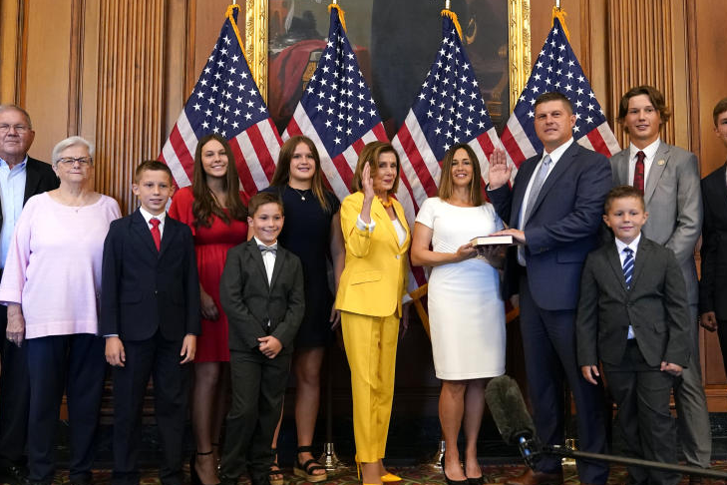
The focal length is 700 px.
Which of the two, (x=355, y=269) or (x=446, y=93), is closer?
(x=355, y=269)

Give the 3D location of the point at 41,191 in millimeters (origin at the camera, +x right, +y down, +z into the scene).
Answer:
(-1759, -280, 3849)

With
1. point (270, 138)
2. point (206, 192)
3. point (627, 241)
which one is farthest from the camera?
point (270, 138)

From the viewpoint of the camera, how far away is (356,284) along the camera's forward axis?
3.64 meters

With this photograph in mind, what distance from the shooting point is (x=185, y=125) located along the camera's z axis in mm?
4655

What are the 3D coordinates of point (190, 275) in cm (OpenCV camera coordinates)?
(-85, 16, 344)

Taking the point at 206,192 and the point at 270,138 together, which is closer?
the point at 206,192

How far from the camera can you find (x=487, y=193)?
3.94 m

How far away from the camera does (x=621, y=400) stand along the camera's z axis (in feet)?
10.3

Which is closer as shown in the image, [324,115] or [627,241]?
[627,241]

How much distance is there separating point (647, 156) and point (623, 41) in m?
1.86

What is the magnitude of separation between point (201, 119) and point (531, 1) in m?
2.52

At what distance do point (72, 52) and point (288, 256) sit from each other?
8.53 feet

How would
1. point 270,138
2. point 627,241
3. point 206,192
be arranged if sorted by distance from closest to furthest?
1. point 627,241
2. point 206,192
3. point 270,138

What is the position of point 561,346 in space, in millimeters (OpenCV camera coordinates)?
(985, 517, 3417)

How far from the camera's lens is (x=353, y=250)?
3.59m

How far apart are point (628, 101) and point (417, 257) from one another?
139 cm

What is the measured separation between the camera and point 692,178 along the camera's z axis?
3452 millimetres

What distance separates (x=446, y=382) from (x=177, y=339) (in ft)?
4.67

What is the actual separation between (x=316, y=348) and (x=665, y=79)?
3256mm

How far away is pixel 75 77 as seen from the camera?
4931 millimetres

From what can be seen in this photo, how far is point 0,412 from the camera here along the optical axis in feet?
12.6

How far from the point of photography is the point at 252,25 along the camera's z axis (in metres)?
4.98
